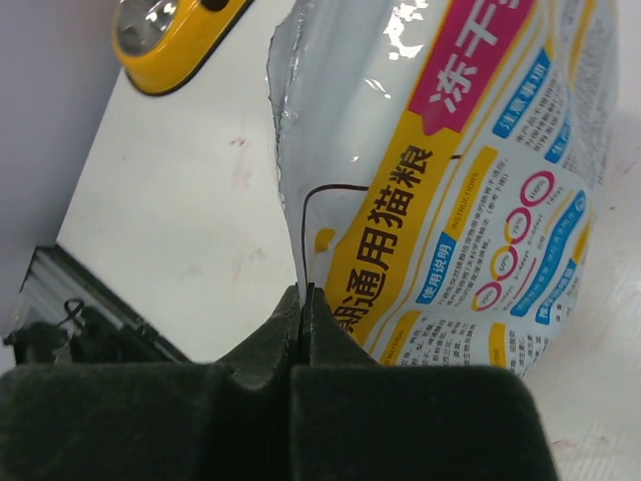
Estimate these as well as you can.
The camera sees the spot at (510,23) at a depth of 0.133 metres.
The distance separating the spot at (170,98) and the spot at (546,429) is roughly 0.614 metres.
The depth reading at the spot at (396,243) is 0.145 metres.
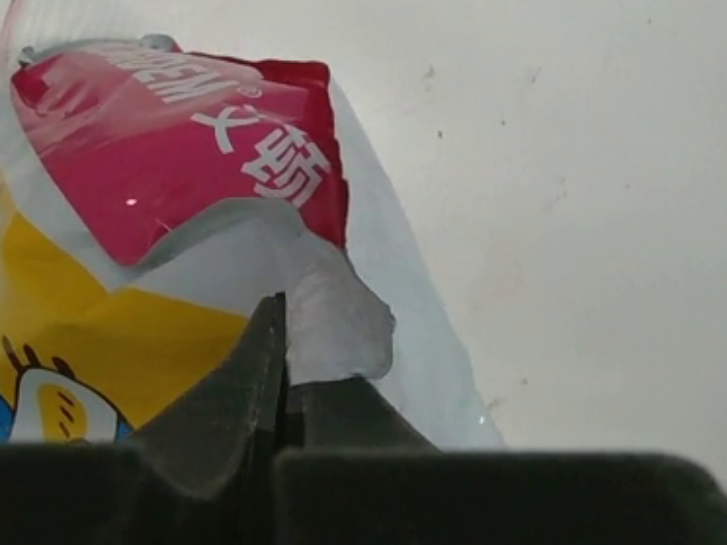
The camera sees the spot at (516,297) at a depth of 0.543 metres.
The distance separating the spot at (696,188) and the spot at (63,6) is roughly 0.489 metres.
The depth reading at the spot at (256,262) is 0.154 metres.
